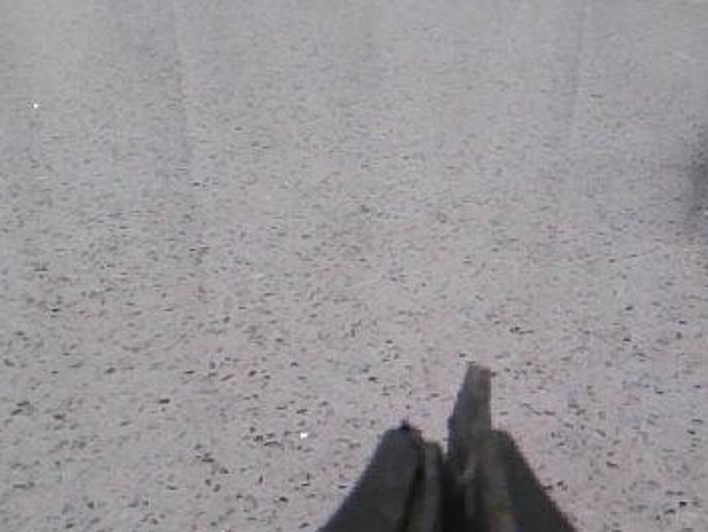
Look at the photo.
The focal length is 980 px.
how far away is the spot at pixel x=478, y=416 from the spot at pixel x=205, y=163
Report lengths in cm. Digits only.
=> 30.3
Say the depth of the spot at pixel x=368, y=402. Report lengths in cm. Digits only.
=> 25.9
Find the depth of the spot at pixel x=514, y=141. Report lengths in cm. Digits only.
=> 44.3
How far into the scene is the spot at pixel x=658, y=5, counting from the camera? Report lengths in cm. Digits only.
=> 71.7
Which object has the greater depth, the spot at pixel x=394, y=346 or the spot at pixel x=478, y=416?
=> spot at pixel x=394, y=346
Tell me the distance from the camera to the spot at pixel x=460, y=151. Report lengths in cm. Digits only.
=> 43.1
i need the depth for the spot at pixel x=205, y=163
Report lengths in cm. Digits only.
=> 41.0
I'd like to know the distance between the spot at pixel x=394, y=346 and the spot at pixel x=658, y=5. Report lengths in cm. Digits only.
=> 53.0
